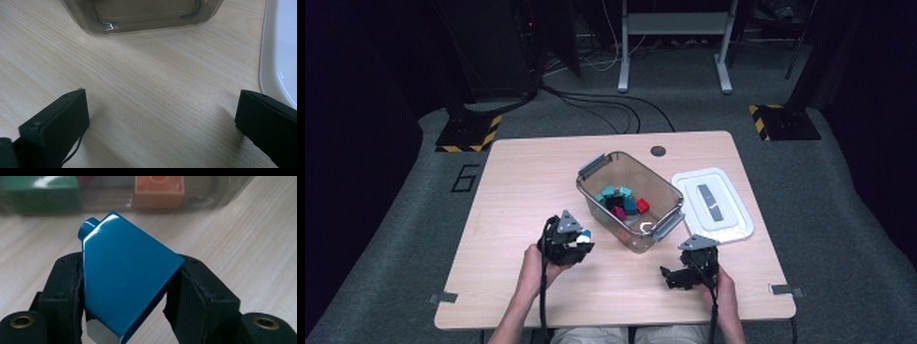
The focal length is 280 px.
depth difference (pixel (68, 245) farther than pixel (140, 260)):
9.8 cm
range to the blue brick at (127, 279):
9.4 cm
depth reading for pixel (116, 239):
10.1 cm
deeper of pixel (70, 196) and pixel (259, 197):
pixel (259, 197)
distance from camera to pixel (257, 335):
7.0 cm
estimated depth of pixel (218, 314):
7.9 cm
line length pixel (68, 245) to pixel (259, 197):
14.9 cm
